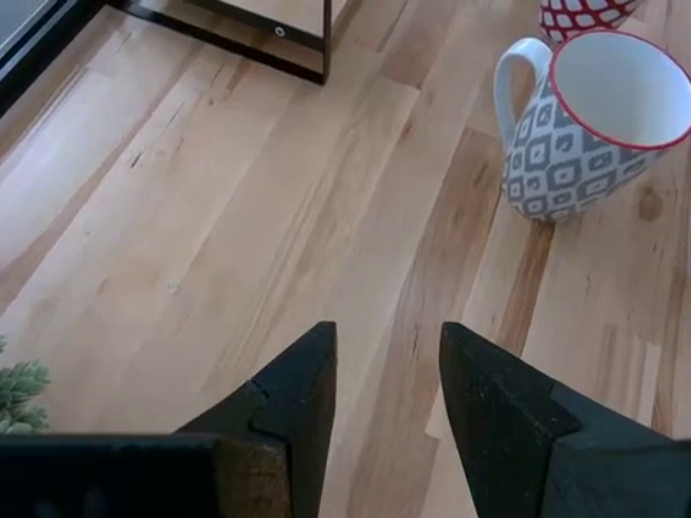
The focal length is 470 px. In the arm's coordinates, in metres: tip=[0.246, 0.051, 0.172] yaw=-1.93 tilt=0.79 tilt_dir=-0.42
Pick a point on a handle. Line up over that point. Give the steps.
Handle: at (527, 49)
Going straight down, the gripper lands at: (353, 428)
Gap right in the picture ≈ 0.098 m
Gap up in the picture ≈ 0.203 m
Picture right, in the arm's axes = (cos(yaw), sin(yaw)) = (cos(-1.93), sin(-1.93)) = (-0.352, -0.936)
Picture up, in the arm's axes = (-sin(yaw), cos(yaw)) = (0.936, -0.352)
Move = gap right * picture right + gap up * picture up = 0.098 * (-0.352, -0.936) + 0.203 * (0.936, -0.352) = (0.156, -0.163) m
New position = tip + move = (0.246, 0.051) + (0.156, -0.163) = (0.402, -0.112) m
Length of the move = sqrt(0.156^2 + (-0.163)^2) = 0.226 m
Lined up before the move (within 0.02 m)? 0.226 >= 0.02, so no
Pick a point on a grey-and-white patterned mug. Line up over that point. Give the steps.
Grey-and-white patterned mug: at (611, 112)
Going straight down, the gripper lands at: (353, 428)
Gap right in the picture ≈ 0.160 m
Gap up in the picture ≈ 0.183 m
Picture right, in the arm's axes = (cos(yaw), sin(yaw)) = (cos(-1.93), sin(-1.93)) = (-0.352, -0.936)
Picture up, in the arm's axes = (-sin(yaw), cos(yaw)) = (0.936, -0.352)
Move = gap right * picture right + gap up * picture up = 0.160 * (-0.352, -0.936) + 0.183 * (0.936, -0.352) = (0.115, -0.214) m
New position = tip + move = (0.246, 0.051) + (0.115, -0.214) = (0.361, -0.163) m
Length of the move = sqrt(0.115^2 + (-0.214)^2) = 0.243 m
Lined up before the move (within 0.02 m)? 0.243 >= 0.02, so no
